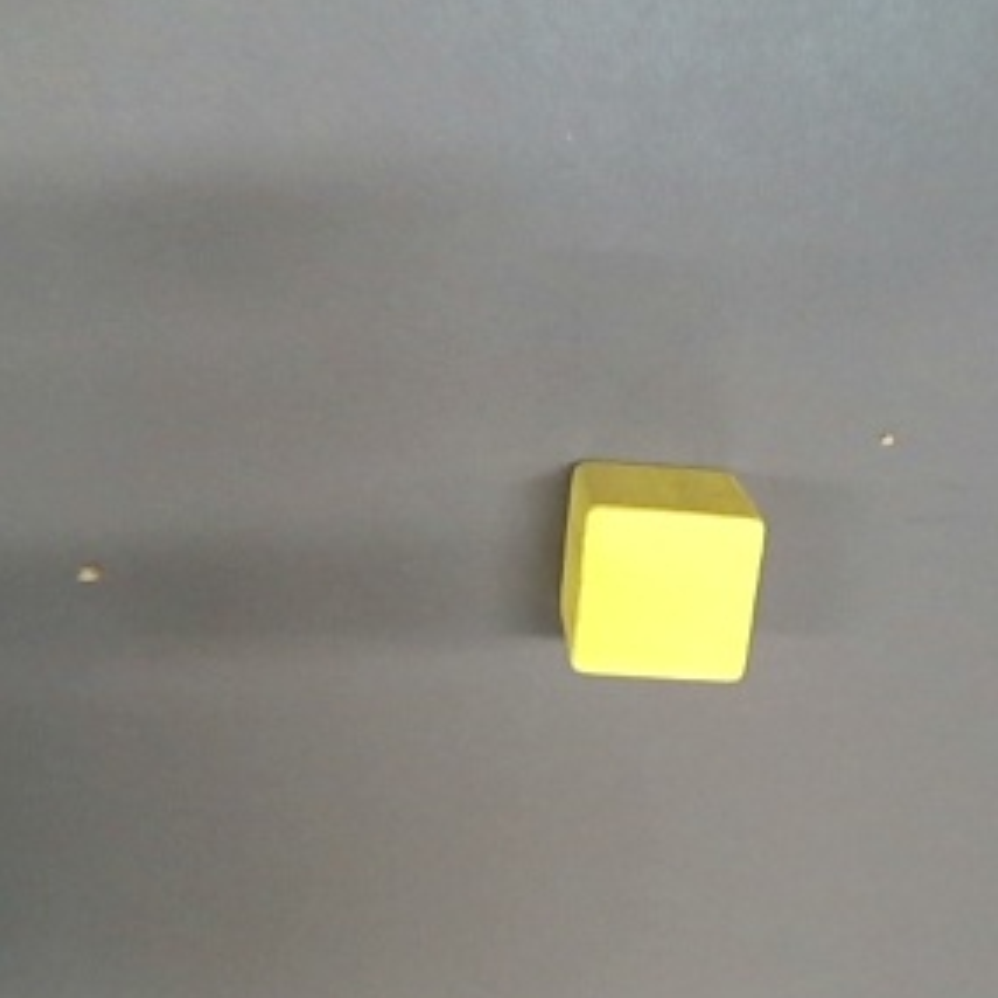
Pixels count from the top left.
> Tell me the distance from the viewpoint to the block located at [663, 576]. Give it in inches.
14.9 inches
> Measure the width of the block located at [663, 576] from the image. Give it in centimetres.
5.6 centimetres
